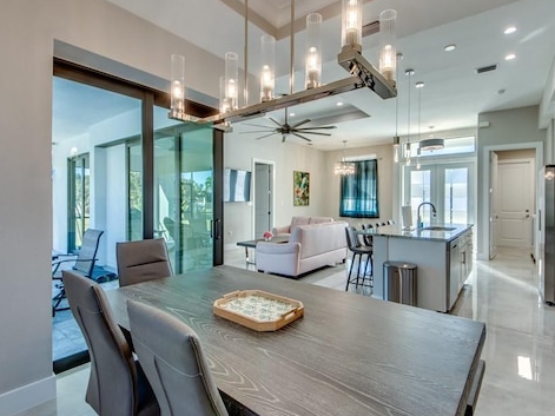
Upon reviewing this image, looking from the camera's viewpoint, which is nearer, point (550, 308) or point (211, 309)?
point (211, 309)

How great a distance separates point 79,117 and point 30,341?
3.44 metres

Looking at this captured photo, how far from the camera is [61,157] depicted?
602 cm

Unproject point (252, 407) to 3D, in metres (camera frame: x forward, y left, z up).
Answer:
(0.83, 0.07, -0.54)

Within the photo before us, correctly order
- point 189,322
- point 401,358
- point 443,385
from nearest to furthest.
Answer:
point 443,385 < point 401,358 < point 189,322

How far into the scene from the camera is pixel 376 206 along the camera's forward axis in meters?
9.01

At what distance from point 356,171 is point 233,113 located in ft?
26.1

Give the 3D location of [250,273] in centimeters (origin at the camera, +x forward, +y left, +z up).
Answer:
(230, 20, -50)

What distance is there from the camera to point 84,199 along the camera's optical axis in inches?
194

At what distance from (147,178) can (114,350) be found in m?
1.95

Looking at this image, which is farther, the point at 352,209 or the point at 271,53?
the point at 352,209

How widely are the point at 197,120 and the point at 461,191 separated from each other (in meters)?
7.10

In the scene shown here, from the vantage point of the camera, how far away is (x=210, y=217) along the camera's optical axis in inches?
146

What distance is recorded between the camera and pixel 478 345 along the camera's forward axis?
3.82ft

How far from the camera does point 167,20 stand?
259 cm

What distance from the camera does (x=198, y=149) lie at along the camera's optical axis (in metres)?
3.67

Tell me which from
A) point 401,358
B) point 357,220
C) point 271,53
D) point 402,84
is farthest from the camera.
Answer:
point 357,220

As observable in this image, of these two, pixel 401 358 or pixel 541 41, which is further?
pixel 541 41

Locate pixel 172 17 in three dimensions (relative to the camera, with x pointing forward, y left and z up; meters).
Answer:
(2.54, 0.85, 1.56)

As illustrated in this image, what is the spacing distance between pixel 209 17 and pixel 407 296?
3321 millimetres

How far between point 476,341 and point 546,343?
233 centimetres

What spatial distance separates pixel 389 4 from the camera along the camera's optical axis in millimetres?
2239

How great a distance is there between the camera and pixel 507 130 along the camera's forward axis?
579 cm
